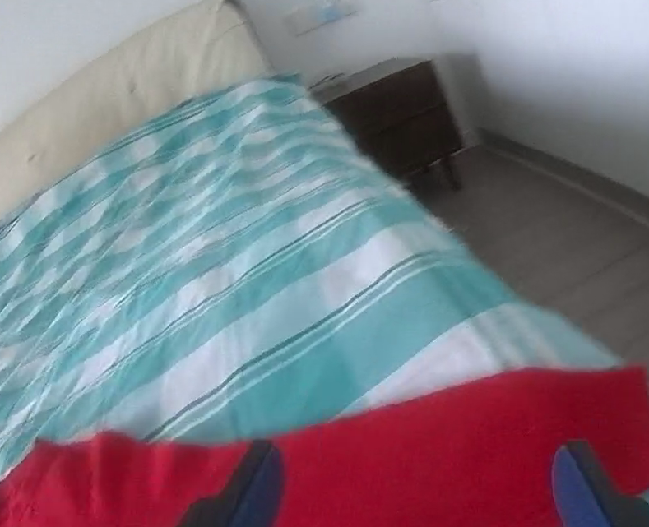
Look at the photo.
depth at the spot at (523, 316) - 282 millimetres.
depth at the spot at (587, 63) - 1020 millimetres.
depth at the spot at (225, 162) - 1178 millimetres.
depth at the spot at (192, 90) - 1531 millimetres.
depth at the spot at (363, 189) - 605 millimetres.
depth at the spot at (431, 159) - 1593 millimetres.
